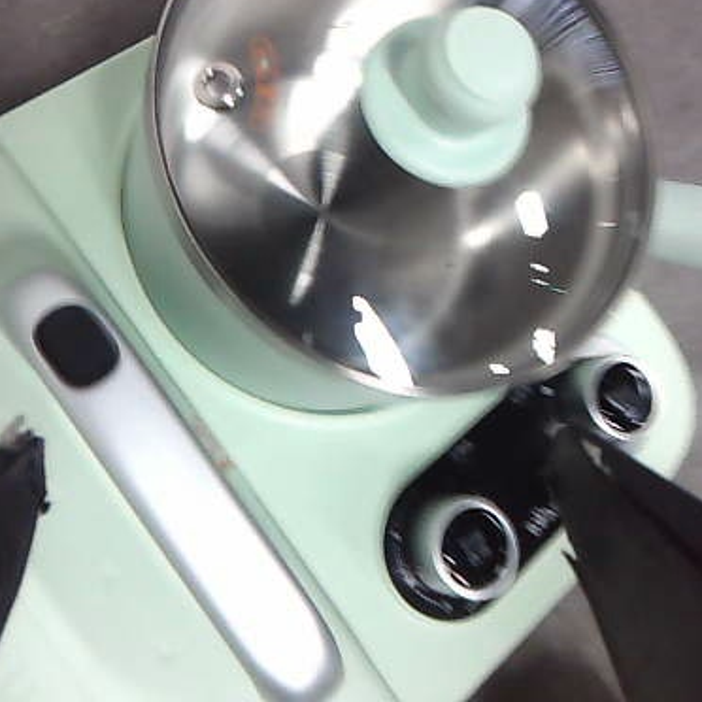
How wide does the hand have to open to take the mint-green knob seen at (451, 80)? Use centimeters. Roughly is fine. 4 centimeters
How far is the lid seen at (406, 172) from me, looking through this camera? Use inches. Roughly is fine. 9 inches
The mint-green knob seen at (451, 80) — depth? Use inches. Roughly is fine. 8 inches
